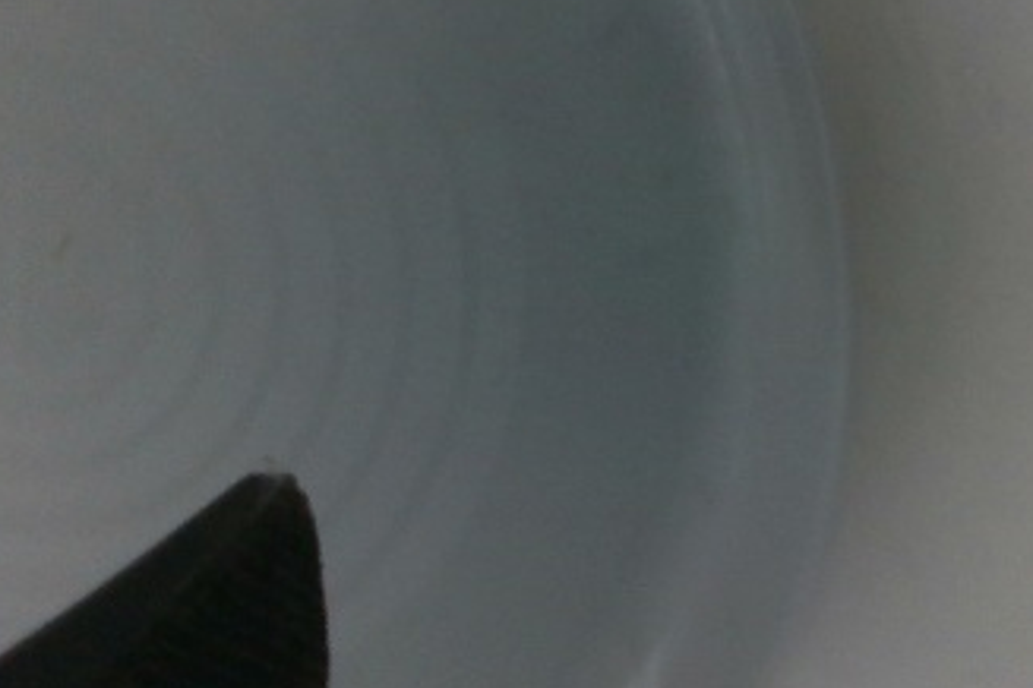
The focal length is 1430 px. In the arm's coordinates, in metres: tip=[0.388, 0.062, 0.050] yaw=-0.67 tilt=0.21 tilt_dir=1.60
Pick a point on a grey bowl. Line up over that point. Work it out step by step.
Grey bowl: pixel (137, 216)
Spot straight below the gripper: (791, 392)
Error right in the image ≈ -0.077 m
Error up in the image ≈ 0.020 m
Image right, in the arm's axes = (cos(yaw), sin(yaw)) = (cos(-0.67), sin(-0.67)) = (0.784, -0.621)
Image up, in the arm's axes = (-sin(yaw), cos(yaw)) = (0.621, 0.784)
Move = error right × image right + error up × image up = -0.077 × (0.784, -0.621) + 0.020 × (0.621, 0.784) = (-0.048, 0.063) m
Goal = tip + move = (0.388, 0.062) + (-0.048, 0.063) = (0.340, 0.125) m
Length of the move = √((-0.048)² + 0.063²) = 0.079 m
Lined up to begin with (within 0.02 m)? 0.079 ≥ 0.02, so no
